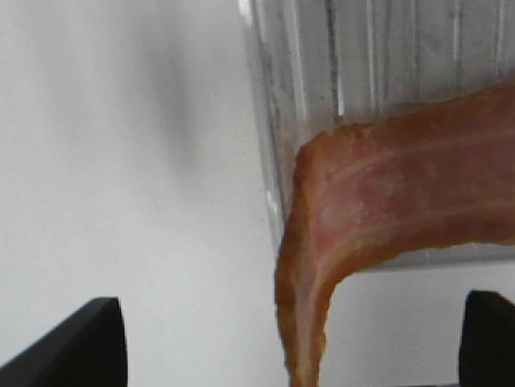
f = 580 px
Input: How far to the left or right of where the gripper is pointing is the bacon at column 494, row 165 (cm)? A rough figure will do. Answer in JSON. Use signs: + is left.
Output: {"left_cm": -6}
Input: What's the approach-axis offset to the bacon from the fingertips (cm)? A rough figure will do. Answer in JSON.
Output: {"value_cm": 5}
